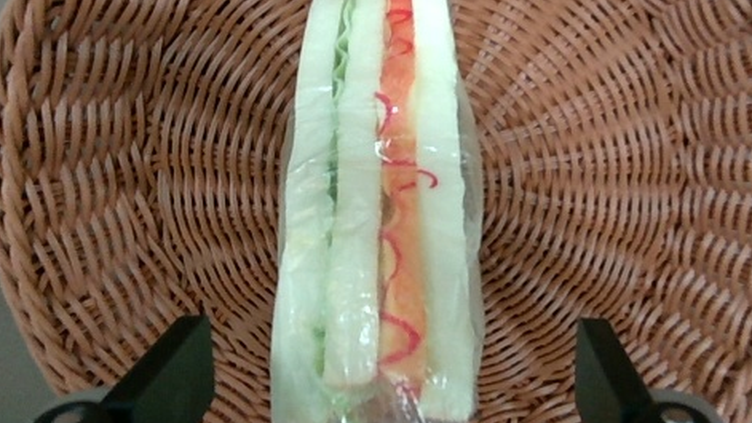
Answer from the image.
Left of the end effector or right of it, where's the basket weave near (649, 58)? right
Work out how much the end effector should move sideways and vertically to point at the sandwich near (377, 216). The move is 0.5 cm left and 3.0 cm up.
Along the gripper's pointing direction, would the basket weave near (649, 58) lie beyond a 20 cm advance? no
How far above or below the gripper's pointing line does the basket weave near (649, 58) sit in the in-hand camera? Around 6.6 cm up, I think.
